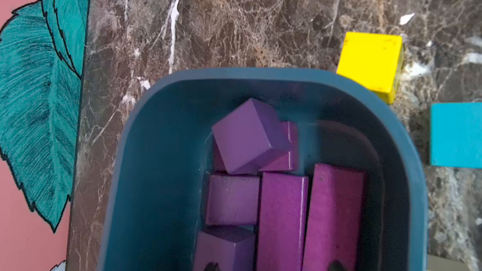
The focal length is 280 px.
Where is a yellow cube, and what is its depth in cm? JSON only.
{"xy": [370, 58], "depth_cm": 14.8}
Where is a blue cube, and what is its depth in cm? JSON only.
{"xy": [463, 123], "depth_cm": 13.9}
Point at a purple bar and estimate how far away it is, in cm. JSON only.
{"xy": [284, 197], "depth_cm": 17.4}
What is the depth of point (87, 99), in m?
0.304
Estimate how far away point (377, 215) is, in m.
0.164
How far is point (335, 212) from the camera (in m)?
0.159
